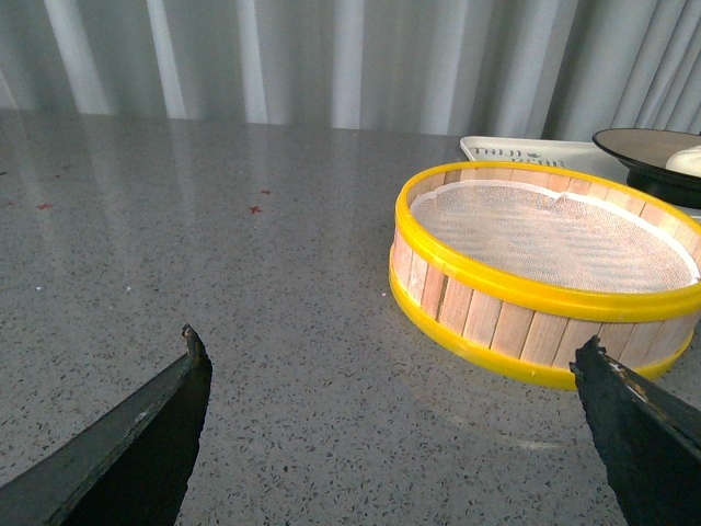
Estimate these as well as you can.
Which lies at the greater depth: the spot at (675,279) or the spot at (232,126)?
a: the spot at (232,126) b: the spot at (675,279)
a

From where the camera is, is the spot at (50,352) the more distant one compared to the spot at (441,469)?
a: Yes b: No
a

Is the separation between the spot at (333,471) and the camera under 30 centimetres?
a: No b: Yes
b

Distance of the spot at (492,181) relative to the spot at (50,352)?
a: 89 centimetres b: 58 centimetres c: 37 centimetres d: 137 centimetres
c

